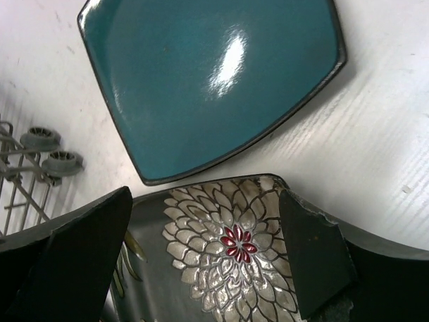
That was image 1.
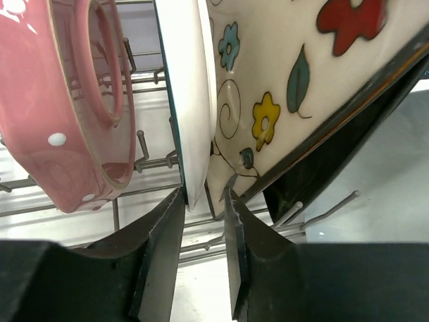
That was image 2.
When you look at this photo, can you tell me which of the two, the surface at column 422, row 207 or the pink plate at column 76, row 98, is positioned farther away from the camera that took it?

the surface at column 422, row 207

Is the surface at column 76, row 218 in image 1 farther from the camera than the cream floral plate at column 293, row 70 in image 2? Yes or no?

no

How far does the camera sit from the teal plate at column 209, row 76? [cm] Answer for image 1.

19.7 centimeters

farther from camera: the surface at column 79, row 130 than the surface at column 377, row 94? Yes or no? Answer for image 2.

yes

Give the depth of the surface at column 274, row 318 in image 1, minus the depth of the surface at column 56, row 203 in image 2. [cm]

5.3 centimeters

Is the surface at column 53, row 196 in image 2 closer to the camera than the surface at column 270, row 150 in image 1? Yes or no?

yes

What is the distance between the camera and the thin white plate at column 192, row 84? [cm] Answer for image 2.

13.8 centimeters

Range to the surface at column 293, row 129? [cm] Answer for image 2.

13.8 centimeters

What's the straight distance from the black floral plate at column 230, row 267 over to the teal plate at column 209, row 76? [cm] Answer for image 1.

14.1 centimeters

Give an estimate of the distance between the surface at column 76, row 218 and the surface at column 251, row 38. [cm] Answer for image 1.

14.6 centimeters

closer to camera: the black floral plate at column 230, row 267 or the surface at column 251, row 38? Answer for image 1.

the surface at column 251, row 38

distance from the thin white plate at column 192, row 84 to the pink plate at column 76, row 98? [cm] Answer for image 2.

5.3 centimeters

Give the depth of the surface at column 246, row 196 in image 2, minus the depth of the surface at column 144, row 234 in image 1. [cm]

-6.1 centimeters

